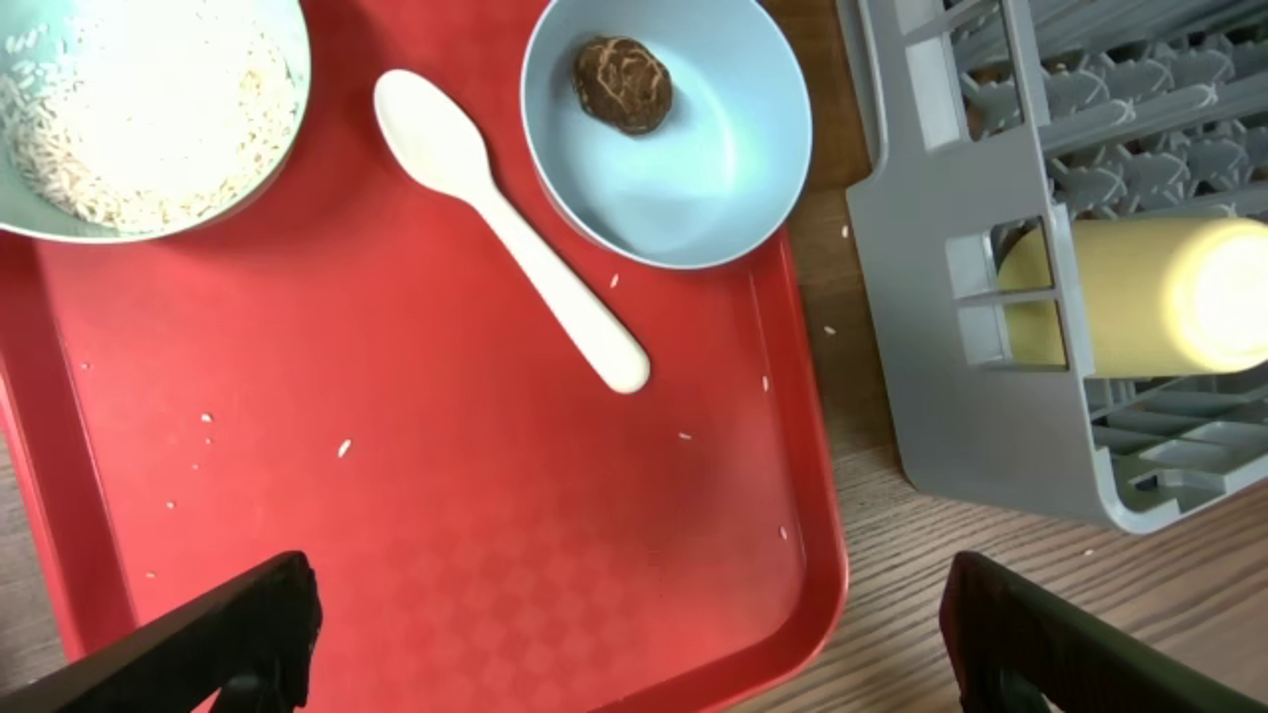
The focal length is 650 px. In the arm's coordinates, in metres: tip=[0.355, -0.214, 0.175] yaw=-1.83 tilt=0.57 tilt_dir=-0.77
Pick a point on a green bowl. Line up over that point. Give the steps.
Green bowl: pixel (50, 228)
Going straight down, the gripper lands at: (499, 451)
Error right in the image ≈ -0.141 m
Error up in the image ≈ 0.074 m
Image right, in the arm's axes = (cos(yaw), sin(yaw)) = (cos(-1.83), sin(-1.83)) = (-0.256, -0.967)
Image up, in the arm's axes = (-sin(yaw), cos(yaw)) = (0.967, -0.256)
Move = error right · image right + error up · image up = -0.141 · (-0.256, -0.967) + 0.074 · (0.967, -0.256) = (0.108, 0.117) m
Target = tip + move = (0.355, -0.214) + (0.108, 0.117) = (0.463, -0.097) m
Distance to move = √(0.108² + 0.117²) = 0.159 m
Lined up to begin with (within 0.02 m)? 0.159 ≥ 0.02, so no
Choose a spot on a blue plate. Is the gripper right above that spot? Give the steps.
Blue plate: pixel (680, 195)
Going straight down, the gripper lands at: (499, 451)
Error right in the image ≈ 0.077 m
Error up in the image ≈ 0.115 m
Image right, in the arm's axes = (cos(yaw), sin(yaw)) = (cos(-1.83), sin(-1.83)) = (-0.256, -0.967)
Image up, in the arm's axes = (-sin(yaw), cos(yaw)) = (0.967, -0.256)
Move = error right · image right + error up · image up = 0.077 · (-0.256, -0.967) + 0.115 · (0.967, -0.256) = (0.091, -0.104) m
Target = tip + move = (0.355, -0.214) + (0.091, -0.104) = (0.446, -0.318) m
Distance to move = √(0.091² + (-0.104)²) = 0.138 m
Lined up (within 0.02 m)? 0.138 ≥ 0.02, so no
